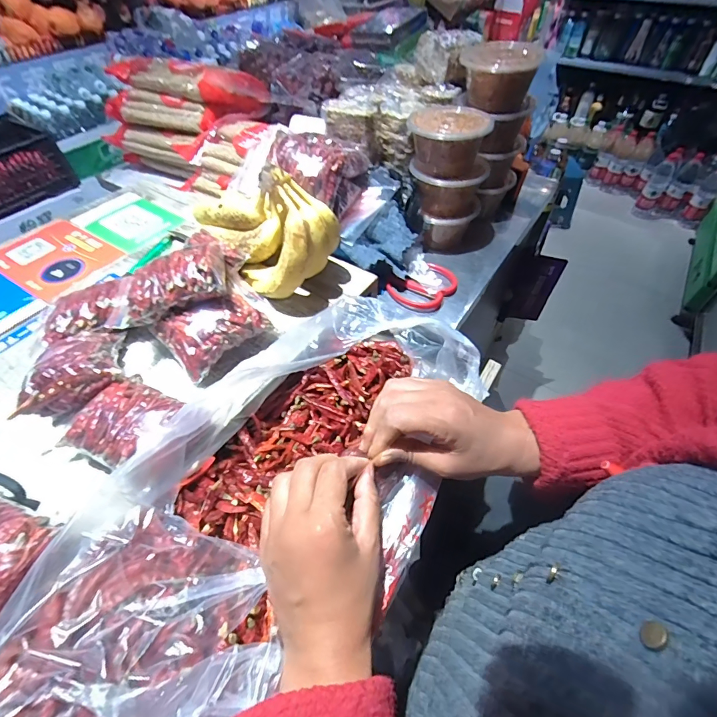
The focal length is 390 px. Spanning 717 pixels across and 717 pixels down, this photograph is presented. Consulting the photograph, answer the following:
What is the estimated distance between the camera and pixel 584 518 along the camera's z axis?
0.238 m

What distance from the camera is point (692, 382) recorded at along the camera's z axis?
0.333 metres

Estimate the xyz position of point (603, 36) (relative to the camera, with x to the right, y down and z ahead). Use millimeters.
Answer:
(1172, -1542, 1862)

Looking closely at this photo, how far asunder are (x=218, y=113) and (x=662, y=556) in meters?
0.854

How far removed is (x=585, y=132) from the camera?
203.0 cm

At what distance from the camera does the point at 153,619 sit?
0.244 metres

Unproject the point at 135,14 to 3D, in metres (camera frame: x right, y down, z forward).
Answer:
(-0.912, -1.408, 1.592)

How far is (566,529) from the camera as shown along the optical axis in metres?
0.244

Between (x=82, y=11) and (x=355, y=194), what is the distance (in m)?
1.790

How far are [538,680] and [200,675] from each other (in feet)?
0.620

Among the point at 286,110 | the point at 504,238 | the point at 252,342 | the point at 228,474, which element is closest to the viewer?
the point at 228,474

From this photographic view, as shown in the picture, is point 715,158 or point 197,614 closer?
point 197,614

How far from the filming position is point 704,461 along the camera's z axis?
0.244 metres

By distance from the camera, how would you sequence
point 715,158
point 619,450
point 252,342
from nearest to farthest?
point 619,450 < point 252,342 < point 715,158

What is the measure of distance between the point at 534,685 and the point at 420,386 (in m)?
0.199

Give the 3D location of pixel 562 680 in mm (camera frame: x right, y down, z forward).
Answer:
(92, 145, 175)

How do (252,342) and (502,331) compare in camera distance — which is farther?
(502,331)

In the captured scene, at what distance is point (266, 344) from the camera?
1.417 ft

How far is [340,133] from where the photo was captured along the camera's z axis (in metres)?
0.559

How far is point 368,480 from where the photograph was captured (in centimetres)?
30.3

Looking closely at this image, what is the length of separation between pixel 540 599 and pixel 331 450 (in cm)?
22.5

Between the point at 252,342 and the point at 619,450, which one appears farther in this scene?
the point at 252,342

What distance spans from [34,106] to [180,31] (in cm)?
66.4
